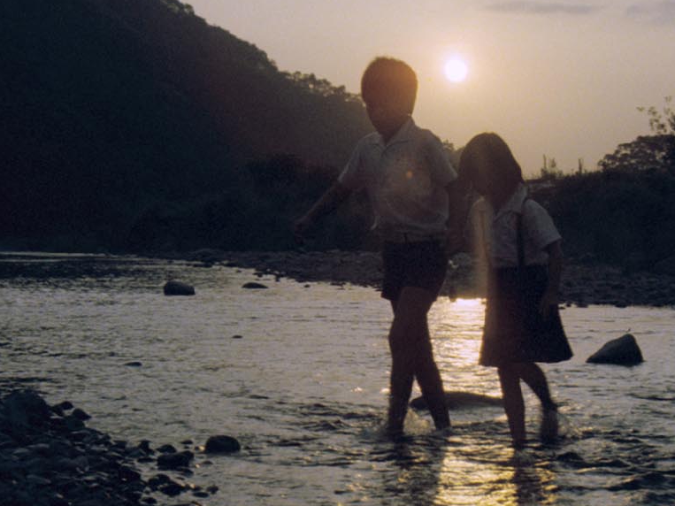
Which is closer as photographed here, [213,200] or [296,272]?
[296,272]

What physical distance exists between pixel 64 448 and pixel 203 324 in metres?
7.22

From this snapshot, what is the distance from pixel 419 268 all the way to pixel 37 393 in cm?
249

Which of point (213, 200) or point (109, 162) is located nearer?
point (213, 200)

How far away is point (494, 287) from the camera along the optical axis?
570 centimetres

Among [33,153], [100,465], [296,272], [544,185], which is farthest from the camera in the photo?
[33,153]

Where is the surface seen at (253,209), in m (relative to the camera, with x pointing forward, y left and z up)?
(52.79, 3.83, 2.01)

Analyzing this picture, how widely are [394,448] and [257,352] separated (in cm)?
424

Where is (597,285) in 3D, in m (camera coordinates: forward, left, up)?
(18.85, -4.31, -0.54)

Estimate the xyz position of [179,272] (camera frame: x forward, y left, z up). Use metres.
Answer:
(27.08, 3.69, -0.44)

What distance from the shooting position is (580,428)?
595 cm

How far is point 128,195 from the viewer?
70217 millimetres

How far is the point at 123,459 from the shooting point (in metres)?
5.24

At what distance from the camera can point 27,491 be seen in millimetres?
4374

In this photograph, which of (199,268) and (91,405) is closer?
(91,405)

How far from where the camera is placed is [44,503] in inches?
167

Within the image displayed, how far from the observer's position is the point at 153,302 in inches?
636

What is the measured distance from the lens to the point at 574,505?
14.2ft

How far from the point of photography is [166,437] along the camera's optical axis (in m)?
5.84

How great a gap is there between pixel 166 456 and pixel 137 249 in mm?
47041

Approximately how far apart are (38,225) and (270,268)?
37424 mm

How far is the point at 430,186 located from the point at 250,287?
14.2 m

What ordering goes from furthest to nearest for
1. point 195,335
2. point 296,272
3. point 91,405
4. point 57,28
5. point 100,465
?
point 57,28 > point 296,272 > point 195,335 > point 91,405 > point 100,465
